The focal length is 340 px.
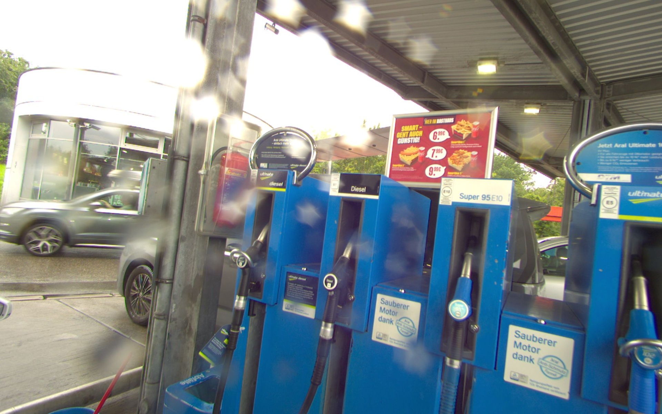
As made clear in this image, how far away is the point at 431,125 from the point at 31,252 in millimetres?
8701

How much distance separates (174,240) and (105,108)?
39.1 ft

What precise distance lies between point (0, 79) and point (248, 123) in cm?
4355

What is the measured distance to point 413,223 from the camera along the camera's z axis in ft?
4.81

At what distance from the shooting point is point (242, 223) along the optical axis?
1.85 metres

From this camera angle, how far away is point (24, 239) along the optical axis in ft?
21.6

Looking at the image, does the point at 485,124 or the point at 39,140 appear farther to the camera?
the point at 39,140

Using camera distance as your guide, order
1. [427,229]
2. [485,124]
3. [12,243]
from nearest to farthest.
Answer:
[485,124], [427,229], [12,243]

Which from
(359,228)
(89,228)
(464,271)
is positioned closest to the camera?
(359,228)

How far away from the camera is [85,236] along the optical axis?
7.10 m

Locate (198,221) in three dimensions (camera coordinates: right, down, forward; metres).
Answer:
(-0.78, 0.03, 1.99)

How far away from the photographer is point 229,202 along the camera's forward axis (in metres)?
1.77

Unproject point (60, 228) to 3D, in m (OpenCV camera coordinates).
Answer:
(-5.45, 0.23, 6.83)

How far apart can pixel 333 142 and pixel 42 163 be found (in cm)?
1138

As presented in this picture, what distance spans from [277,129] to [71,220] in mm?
7483

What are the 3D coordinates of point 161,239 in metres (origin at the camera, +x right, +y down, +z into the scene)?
(-1.92, 0.26, 3.82)

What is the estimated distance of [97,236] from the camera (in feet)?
23.7

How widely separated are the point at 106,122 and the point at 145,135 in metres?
1.36

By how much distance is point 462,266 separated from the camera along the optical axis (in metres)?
2.26

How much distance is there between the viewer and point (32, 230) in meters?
6.64

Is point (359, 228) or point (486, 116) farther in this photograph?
point (359, 228)

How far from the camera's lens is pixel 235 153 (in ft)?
5.96

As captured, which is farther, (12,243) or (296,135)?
(12,243)
